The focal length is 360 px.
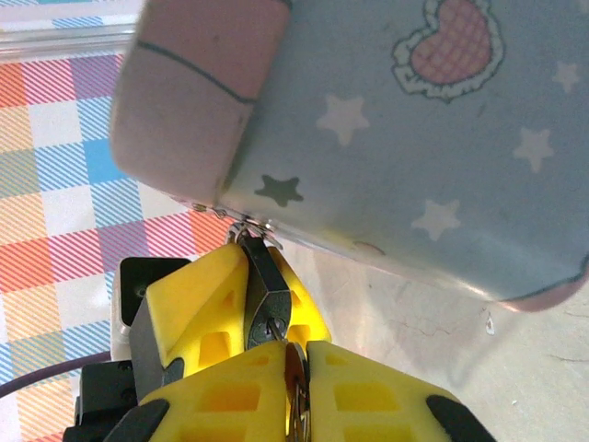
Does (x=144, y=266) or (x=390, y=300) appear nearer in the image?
(x=144, y=266)

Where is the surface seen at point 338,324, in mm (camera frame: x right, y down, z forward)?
(56, 120, 423)

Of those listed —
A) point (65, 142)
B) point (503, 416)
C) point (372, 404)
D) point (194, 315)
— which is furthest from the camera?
point (65, 142)

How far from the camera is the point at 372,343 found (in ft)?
1.07

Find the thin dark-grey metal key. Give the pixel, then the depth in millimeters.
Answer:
(294, 397), 73 millimeters

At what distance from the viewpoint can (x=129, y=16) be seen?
70.4 centimetres

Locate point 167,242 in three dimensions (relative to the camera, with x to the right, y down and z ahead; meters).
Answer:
(-0.242, 0.040, 0.711)

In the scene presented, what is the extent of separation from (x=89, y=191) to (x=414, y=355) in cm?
67.0

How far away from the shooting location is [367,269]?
30.4cm

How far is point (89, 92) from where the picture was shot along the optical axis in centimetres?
72.2

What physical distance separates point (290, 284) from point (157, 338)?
4.2cm

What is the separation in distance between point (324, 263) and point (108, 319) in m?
0.47

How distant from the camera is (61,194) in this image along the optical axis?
27.08 inches

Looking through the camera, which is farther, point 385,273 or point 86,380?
point 385,273

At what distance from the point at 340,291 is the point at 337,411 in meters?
0.34

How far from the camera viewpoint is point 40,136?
0.69 meters

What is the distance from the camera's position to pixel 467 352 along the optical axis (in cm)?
19.3

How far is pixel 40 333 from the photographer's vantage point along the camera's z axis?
2.136 ft
